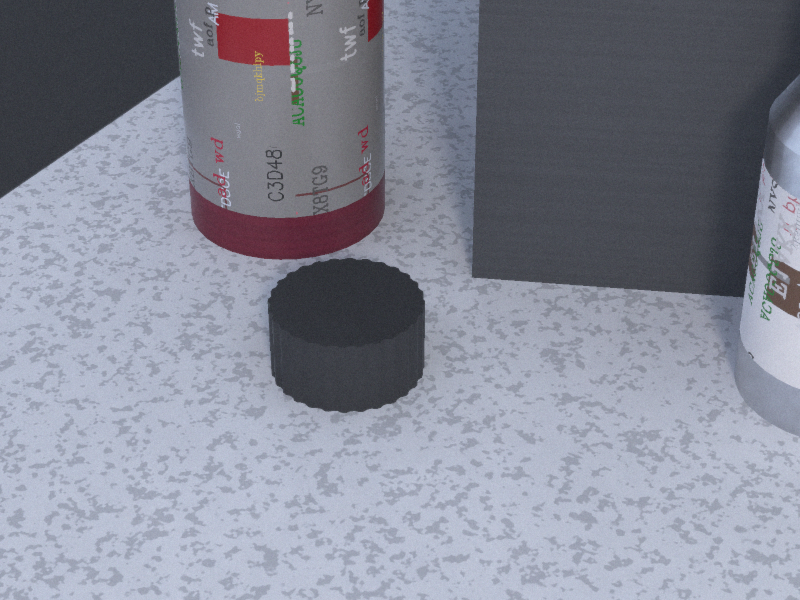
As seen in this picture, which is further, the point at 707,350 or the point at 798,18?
the point at 707,350

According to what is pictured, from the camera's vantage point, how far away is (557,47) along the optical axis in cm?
47.5

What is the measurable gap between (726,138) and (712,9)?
0.04m

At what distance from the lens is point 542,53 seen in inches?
18.75

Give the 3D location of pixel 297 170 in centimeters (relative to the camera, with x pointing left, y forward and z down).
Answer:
(3.0, 51.2, -3.8)

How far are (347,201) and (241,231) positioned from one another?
33 mm

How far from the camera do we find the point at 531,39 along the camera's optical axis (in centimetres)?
47.4

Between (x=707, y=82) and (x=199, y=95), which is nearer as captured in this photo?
(x=707, y=82)

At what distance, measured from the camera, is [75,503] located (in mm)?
438

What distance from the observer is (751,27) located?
0.46 metres

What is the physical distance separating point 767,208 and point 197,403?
0.16 metres

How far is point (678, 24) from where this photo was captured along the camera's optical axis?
0.47 meters

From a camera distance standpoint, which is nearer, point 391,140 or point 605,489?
point 605,489

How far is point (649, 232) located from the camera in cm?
50.4

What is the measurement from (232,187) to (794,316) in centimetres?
17.2

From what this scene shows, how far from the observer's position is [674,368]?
0.48 meters

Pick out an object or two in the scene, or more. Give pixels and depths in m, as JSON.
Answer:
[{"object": "cap", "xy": [347, 334], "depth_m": 0.460}]

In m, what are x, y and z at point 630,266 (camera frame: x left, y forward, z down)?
(-0.067, 0.511, -0.010)
